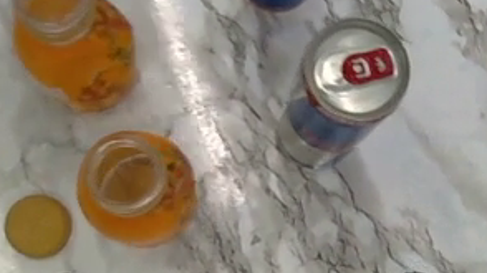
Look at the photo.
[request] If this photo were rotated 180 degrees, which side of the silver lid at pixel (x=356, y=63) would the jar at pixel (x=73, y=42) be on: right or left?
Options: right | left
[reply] right
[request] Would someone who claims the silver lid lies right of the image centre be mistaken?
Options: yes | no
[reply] no
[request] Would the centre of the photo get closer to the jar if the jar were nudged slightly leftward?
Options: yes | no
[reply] no
